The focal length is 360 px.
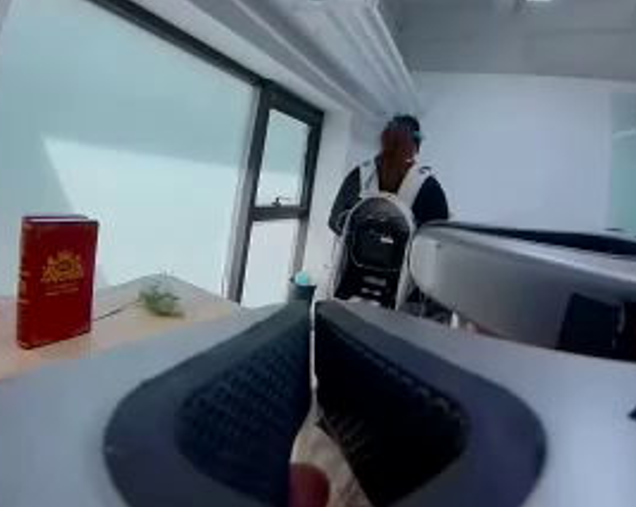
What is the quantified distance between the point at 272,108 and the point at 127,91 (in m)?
1.120

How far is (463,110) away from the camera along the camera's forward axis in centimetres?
334.9

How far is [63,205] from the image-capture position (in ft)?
4.045

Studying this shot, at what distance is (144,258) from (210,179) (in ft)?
1.938

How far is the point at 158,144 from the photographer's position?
1.573 m

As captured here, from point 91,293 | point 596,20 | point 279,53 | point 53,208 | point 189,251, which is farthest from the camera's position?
point 596,20

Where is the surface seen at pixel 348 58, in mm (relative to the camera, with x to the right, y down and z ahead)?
(215, -1254, 2083)

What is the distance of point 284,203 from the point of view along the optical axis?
9.172ft

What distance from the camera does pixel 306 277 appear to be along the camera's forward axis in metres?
2.952

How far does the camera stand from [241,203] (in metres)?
2.267

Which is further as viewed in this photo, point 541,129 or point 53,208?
point 541,129

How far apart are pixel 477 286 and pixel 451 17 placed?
14.013 feet

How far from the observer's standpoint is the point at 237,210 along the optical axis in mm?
2281

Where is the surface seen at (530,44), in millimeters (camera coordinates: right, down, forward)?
(2298, -2035, 3003)

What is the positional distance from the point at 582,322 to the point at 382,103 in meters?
3.497

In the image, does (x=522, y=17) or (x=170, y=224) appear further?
(x=522, y=17)

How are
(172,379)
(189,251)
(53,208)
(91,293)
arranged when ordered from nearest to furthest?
1. (172,379)
2. (91,293)
3. (53,208)
4. (189,251)

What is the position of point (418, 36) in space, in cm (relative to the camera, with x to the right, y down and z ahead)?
(116.0, -233.3, 338.8)

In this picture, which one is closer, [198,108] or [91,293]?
[91,293]

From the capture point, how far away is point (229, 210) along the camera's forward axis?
224.9 cm

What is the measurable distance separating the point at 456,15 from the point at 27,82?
400.1 centimetres

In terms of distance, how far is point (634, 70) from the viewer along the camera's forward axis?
2.661 metres

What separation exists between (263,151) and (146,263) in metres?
1.027
